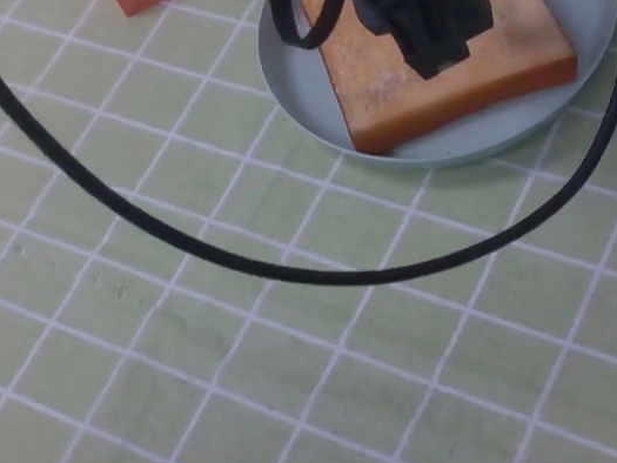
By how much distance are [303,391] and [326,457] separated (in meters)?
0.03

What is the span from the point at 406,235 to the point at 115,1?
0.25m

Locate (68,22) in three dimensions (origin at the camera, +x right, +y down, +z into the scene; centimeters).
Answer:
(-13.9, -12.1, 64.5)

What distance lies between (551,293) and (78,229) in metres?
0.25

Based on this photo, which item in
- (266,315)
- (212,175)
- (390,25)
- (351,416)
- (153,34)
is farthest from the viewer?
(153,34)

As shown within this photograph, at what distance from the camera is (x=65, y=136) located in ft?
1.97

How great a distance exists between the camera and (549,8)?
20.94 inches

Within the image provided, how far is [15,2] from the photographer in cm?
66.6

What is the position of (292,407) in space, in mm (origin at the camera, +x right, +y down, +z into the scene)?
(-8, 79, 479)

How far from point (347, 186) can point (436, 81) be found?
2.66 inches

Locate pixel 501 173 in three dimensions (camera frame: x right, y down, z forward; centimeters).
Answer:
(9.3, -2.8, 51.3)

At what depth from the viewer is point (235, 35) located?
605 millimetres

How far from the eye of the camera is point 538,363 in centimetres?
45.8

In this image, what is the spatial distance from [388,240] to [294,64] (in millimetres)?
124

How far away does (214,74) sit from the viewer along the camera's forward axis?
0.59 metres

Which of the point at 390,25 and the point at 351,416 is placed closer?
the point at 390,25

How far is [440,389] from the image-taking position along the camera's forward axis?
464mm

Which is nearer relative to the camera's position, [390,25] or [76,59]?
[390,25]

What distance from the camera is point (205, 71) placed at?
598 millimetres

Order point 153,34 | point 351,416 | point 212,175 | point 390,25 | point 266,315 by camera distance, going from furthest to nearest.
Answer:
point 153,34 → point 212,175 → point 266,315 → point 351,416 → point 390,25

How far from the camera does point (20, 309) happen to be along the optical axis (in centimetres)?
54.6

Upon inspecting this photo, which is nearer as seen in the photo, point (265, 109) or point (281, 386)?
point (281, 386)

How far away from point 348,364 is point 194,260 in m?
0.10
